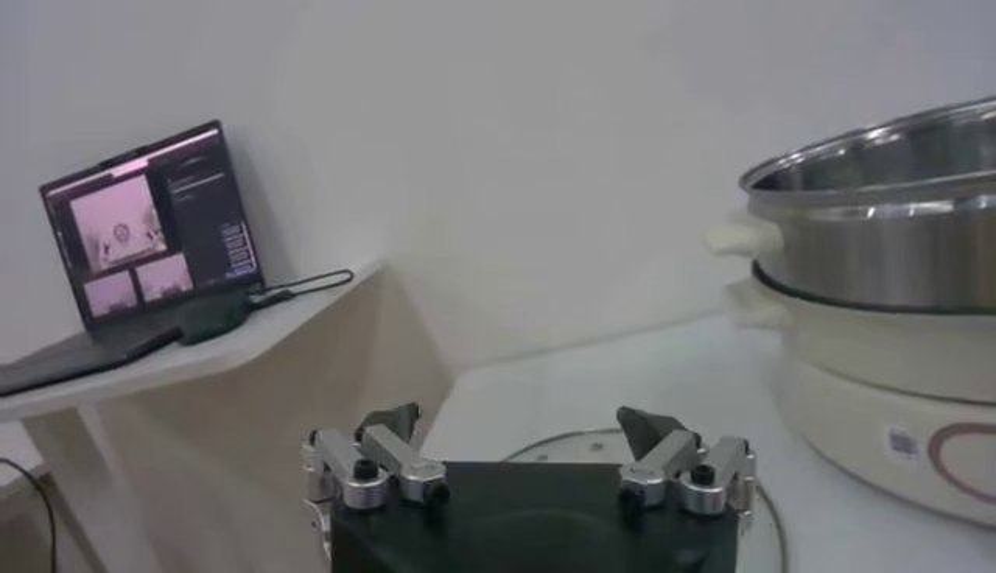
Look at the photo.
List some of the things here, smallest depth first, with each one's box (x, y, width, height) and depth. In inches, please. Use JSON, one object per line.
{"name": "stainless steel steamer pot", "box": [710, 98, 286, 215], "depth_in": 11.3}
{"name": "white electric cooker", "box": [707, 98, 289, 427], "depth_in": 12.0}
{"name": "black computer mouse", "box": [177, 293, 74, 53], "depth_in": 21.5}
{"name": "black laptop", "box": [0, 121, 263, 274], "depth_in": 31.4}

